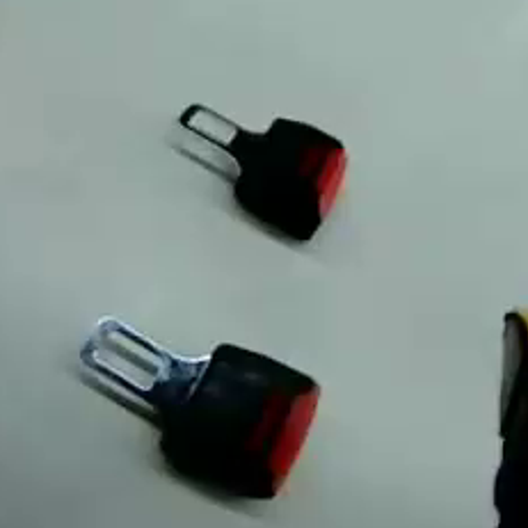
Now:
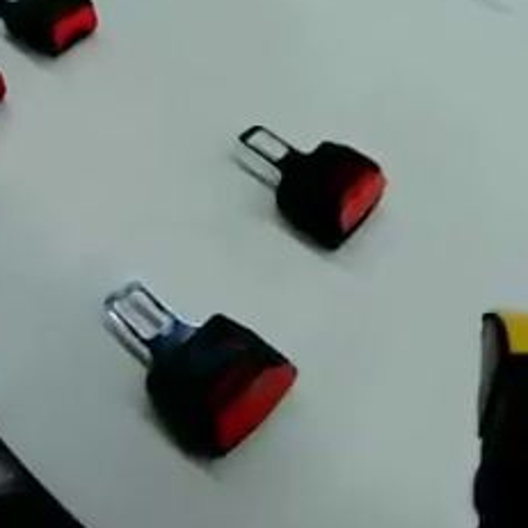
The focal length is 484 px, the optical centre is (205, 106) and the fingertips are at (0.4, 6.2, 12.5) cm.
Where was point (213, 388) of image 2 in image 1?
[252, 434]
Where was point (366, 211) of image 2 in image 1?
[334, 194]
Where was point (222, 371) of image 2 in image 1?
[255, 413]
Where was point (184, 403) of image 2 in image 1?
[213, 455]
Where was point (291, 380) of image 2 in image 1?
[316, 400]
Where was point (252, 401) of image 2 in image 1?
[289, 435]
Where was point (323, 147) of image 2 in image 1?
[277, 125]
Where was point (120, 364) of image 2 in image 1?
[118, 424]
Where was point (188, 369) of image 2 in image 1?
[210, 416]
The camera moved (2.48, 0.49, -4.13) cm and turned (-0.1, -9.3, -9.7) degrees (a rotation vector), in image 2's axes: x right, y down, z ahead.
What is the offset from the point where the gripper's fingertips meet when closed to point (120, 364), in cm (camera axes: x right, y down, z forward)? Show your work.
Same point in image 1: (118, 424)
Lens distortion: too large to triangulate
Estimated depth: about 19.4 cm
Right of the camera: about -3.9 cm
Down from the camera: about 11.7 cm
From the fingertips = (right, down, depth) - fingertips = (-3.9, 11.7, 19.4) - (0.4, 6.2, 12.5) = (-4.3, 5.5, 6.9) cm
If I closed now, would that point be between the fingertips? no
